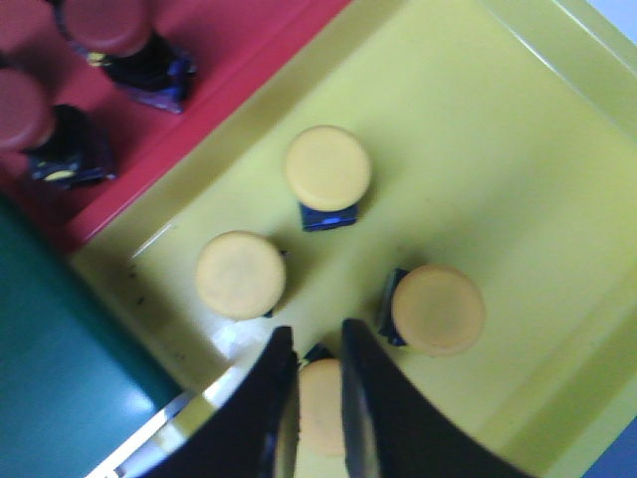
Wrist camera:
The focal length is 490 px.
Operator: To avoid crossing, the arm entering from the image's right edge should take which object, the yellow button at (328, 166) or the red button at (113, 27)?
Robot: the yellow button
Operator: Would moving the red button at (113, 27) rightward in the camera view bring it horizontally closer to the yellow button at (328, 166)?
Robot: yes
Operator: If a grasp were aimed at the exact centre of this view, on which side of the yellow tray at (505, 166) would the gripper close, left or right?
Robot: left
